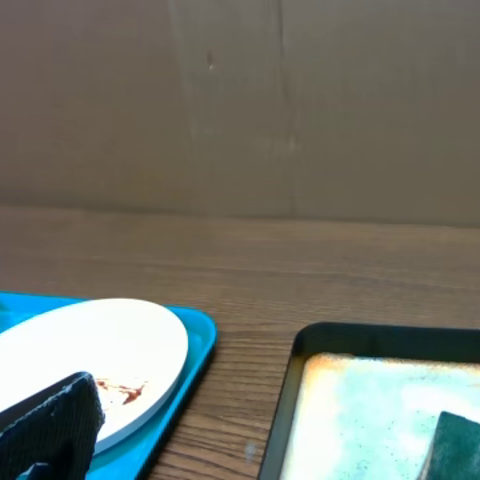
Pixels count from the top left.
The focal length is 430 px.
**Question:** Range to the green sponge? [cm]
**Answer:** 24.8 cm

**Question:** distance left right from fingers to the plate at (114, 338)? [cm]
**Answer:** 18.4 cm to the left

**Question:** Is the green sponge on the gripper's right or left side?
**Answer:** right

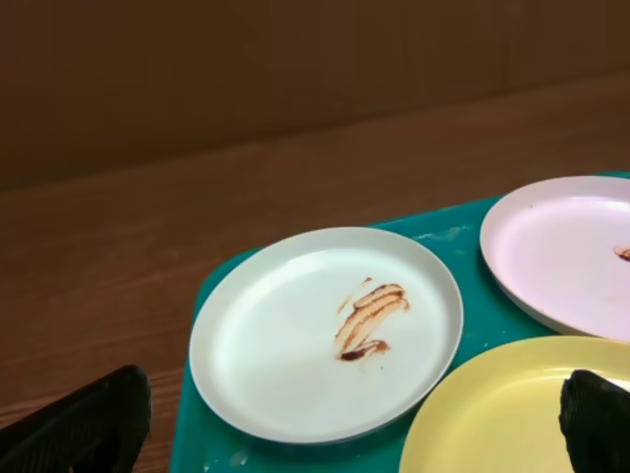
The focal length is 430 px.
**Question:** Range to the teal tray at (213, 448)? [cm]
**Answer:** 24.5 cm

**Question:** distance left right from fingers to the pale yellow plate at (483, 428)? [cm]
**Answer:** 6.8 cm to the right

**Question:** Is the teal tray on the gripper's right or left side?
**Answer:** left

